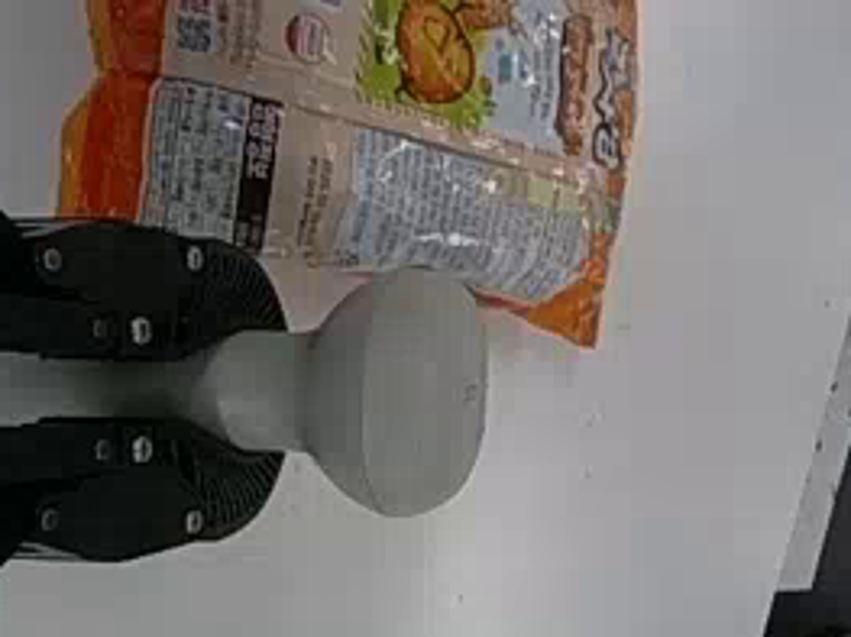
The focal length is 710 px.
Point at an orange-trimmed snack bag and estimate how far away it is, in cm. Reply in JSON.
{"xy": [367, 137], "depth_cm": 24.1}
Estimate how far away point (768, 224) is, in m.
0.452
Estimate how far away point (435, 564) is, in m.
0.371
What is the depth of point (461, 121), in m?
0.260
